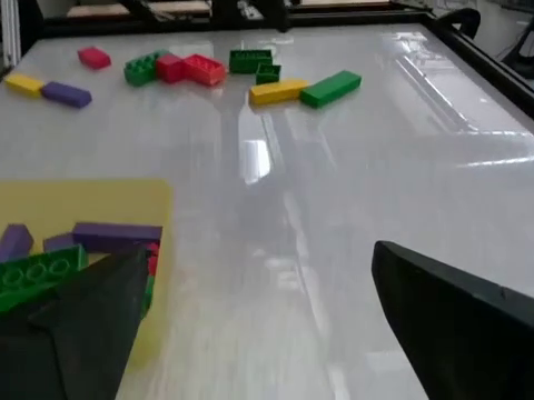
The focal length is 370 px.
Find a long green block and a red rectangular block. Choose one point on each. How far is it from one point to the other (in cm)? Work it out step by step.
Long green block: at (246, 59), depth ≈ 54.6 cm
Red rectangular block: at (169, 62), depth ≈ 52.9 cm
Gap in the image plane ≈ 11.3 cm
Depth gap = 54.6 − 52.9 = 1.7 cm
Distance = √(gap in the image plane² + depth gap²) = √(11.3² + 1.7²) = 11.4 cm
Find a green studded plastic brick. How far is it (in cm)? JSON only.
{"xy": [342, 82], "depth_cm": 49.8}
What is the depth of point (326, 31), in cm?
66.9
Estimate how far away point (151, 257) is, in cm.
27.9
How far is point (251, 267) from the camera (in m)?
0.31
